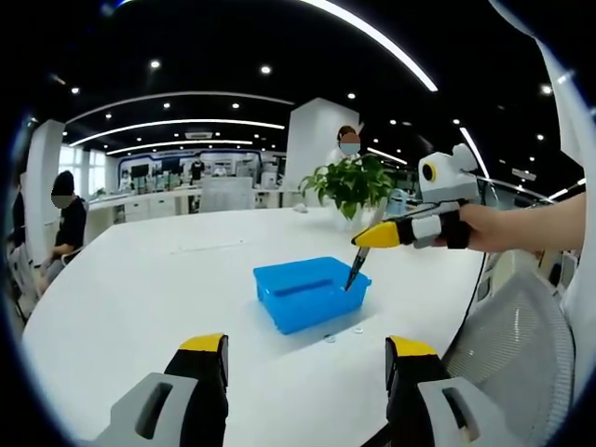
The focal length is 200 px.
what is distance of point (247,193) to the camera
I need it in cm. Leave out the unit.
161.8
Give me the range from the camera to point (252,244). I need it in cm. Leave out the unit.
58.7
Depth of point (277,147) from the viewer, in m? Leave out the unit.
4.555
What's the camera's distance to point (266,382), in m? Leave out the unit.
0.175
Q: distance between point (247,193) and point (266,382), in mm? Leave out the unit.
1629
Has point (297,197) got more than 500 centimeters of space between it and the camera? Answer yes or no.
no
